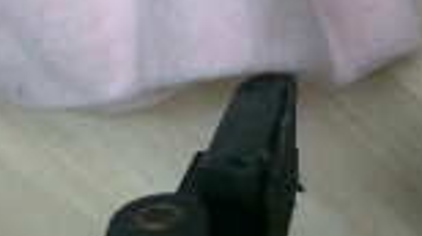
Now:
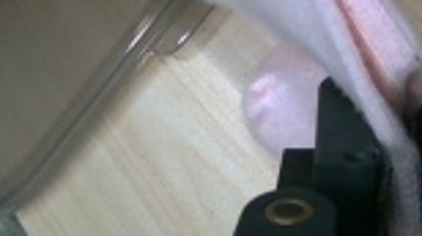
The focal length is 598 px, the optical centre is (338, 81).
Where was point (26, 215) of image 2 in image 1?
out of view
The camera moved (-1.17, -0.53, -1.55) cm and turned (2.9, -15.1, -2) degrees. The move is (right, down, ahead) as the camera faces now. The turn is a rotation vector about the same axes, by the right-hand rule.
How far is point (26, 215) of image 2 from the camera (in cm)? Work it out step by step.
Match in image 1: out of view, so can't triangulate
Estimated depth ~ 20.4 cm
